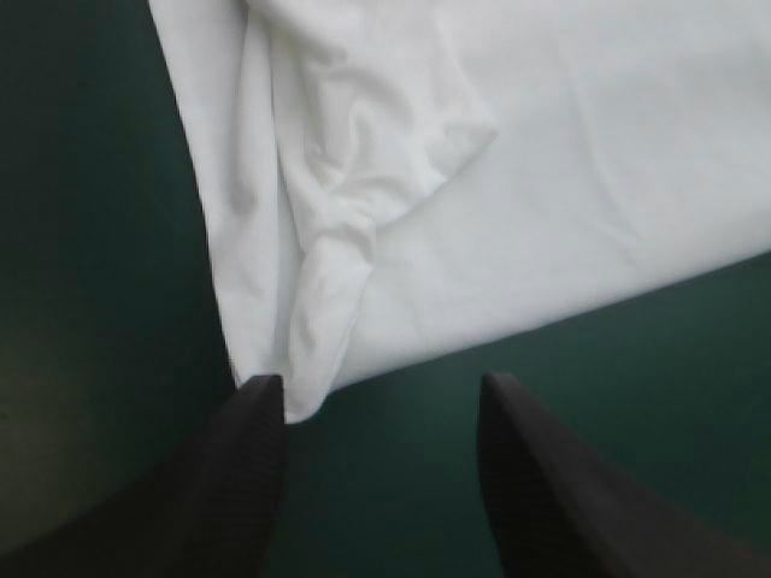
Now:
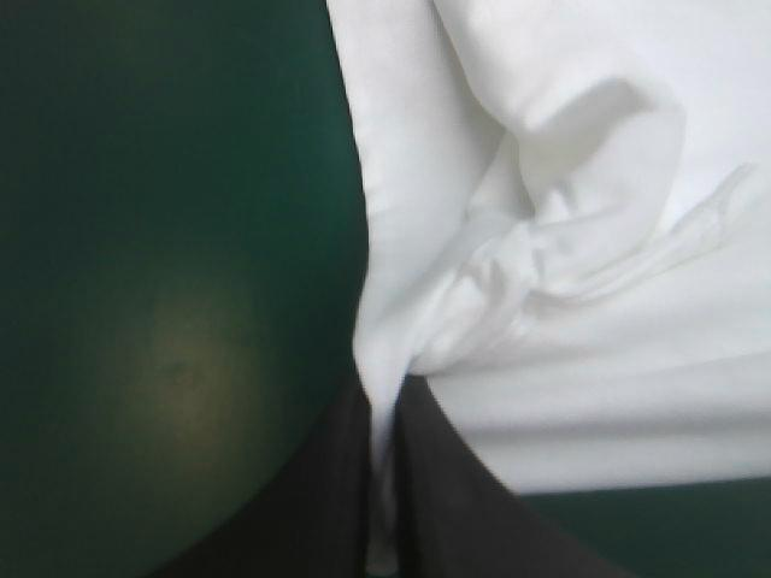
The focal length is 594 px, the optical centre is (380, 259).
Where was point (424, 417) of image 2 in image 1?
on the gripper
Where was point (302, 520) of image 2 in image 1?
on the gripper
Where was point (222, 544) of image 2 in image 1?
on the gripper
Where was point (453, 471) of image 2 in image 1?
on the gripper
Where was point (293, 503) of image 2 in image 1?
on the gripper
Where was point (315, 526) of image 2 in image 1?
on the gripper
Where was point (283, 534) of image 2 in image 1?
on the gripper
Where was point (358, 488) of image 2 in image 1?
on the gripper
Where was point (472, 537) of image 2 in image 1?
on the gripper
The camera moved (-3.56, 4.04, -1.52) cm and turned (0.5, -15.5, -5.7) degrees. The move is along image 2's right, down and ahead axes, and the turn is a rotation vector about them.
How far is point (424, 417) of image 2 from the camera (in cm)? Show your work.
In image 1: it moves with the camera, so can't triangulate
Depth ~ 9.7 cm
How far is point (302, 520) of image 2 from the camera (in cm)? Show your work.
In image 1: it moves with the camera, so can't triangulate
Depth ~ 6.9 cm
